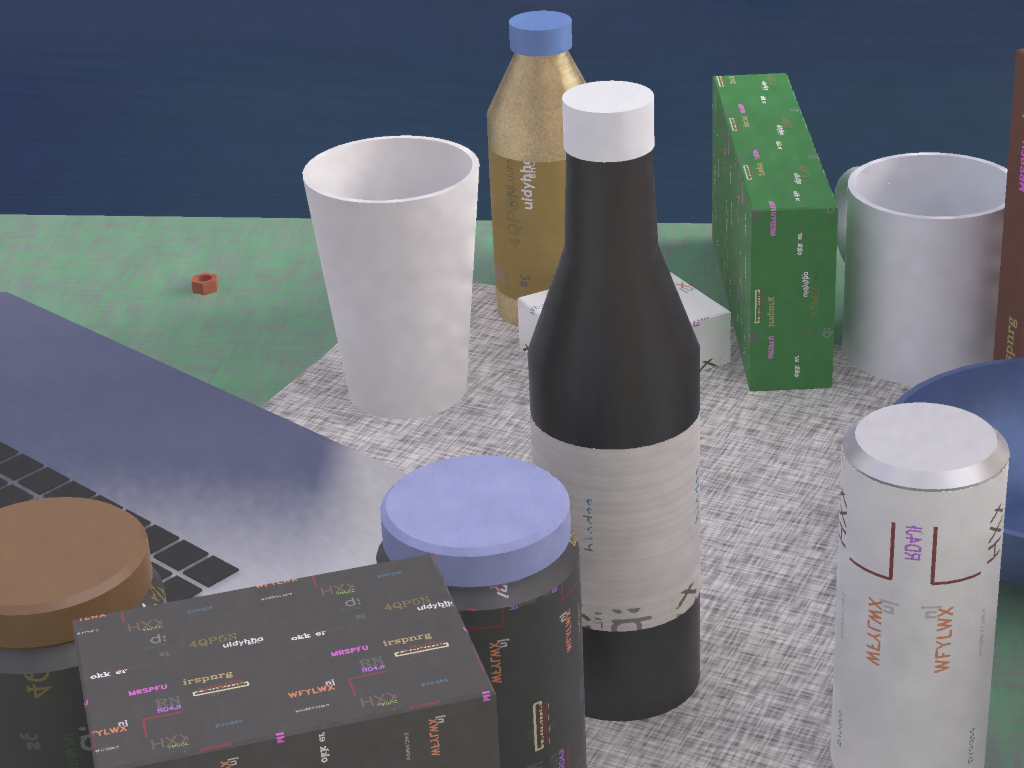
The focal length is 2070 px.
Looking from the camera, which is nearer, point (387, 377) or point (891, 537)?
point (891, 537)

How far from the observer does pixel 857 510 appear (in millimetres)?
665

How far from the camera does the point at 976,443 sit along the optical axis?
0.662m

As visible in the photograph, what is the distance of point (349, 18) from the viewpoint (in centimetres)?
130.6

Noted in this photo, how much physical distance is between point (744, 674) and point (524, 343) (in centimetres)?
28.3

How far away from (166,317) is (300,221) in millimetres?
132

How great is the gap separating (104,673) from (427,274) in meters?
0.436

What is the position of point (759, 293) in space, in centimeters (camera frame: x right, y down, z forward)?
(11.4, -4.2, 95.4)

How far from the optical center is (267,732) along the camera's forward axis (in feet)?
1.615

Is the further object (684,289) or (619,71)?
(619,71)

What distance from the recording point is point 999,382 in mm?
897

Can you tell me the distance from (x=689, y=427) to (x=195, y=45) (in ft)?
2.312

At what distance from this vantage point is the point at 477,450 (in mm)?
941

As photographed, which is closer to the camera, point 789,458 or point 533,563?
point 533,563

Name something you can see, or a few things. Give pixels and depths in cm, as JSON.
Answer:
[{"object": "mug", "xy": [920, 263], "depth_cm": 94.7}, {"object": "bottle", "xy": [622, 412], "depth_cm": 69.9}]

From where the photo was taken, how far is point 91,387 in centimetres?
98.5

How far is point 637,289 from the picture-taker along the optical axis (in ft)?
2.270

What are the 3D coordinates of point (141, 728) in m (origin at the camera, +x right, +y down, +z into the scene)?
(-0.089, 0.082, 0.496)
